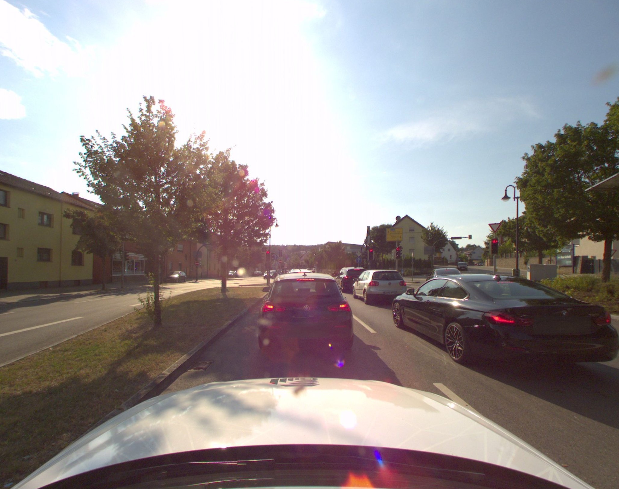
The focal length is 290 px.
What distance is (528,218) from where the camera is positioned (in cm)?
1680

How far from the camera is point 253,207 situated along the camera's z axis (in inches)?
618

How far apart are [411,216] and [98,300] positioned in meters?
66.4

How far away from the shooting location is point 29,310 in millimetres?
10690

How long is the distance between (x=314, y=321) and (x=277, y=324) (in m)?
0.62

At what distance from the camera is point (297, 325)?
4926 millimetres

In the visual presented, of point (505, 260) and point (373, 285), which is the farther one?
point (505, 260)

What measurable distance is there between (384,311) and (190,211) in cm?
723

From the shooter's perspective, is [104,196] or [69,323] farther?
[69,323]

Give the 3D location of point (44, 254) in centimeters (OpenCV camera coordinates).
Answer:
(-2198, 78, 2281)

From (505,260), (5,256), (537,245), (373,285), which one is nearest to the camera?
(373,285)

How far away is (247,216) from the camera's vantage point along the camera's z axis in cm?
1544

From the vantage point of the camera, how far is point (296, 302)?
16.1 feet

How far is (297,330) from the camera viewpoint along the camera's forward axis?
487 centimetres

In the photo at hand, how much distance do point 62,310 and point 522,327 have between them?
46.8 feet

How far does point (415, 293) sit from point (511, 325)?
269 centimetres

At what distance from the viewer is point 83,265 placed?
25.5 m

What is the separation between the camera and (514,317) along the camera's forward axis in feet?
13.4

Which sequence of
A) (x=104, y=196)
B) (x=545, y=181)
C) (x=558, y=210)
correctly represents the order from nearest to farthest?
(x=104, y=196) < (x=558, y=210) < (x=545, y=181)

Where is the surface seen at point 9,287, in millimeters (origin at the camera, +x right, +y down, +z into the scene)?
(-20372, 2828, 18313)

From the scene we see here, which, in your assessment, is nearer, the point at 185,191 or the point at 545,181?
the point at 185,191

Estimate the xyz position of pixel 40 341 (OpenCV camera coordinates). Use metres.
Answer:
(-5.80, 2.05, 5.77)

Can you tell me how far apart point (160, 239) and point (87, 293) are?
17.1 metres
